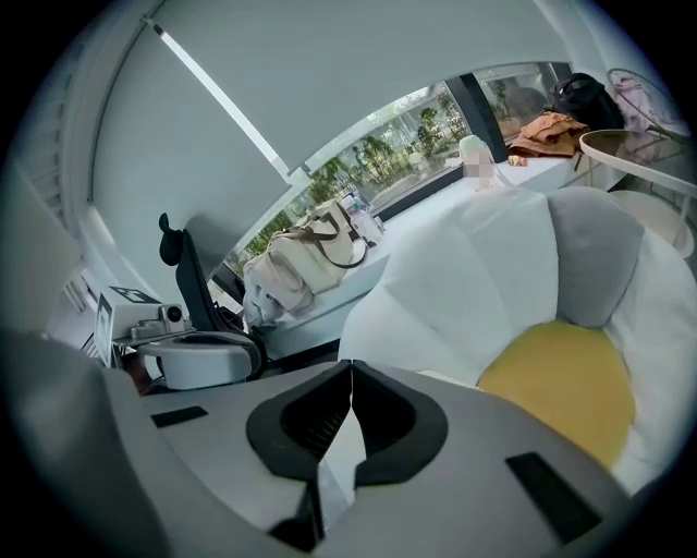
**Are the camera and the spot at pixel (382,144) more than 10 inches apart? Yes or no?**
Yes

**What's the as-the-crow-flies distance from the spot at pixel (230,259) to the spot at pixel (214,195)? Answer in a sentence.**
The segment joining the spot at pixel (230,259) and the spot at pixel (214,195) has a length of 57.6 centimeters.

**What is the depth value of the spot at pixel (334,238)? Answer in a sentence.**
Looking through the camera, the spot at pixel (334,238) is about 57.9 centimeters away.

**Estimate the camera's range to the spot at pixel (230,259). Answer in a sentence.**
The camera sees the spot at pixel (230,259) at a depth of 103.8 centimeters.

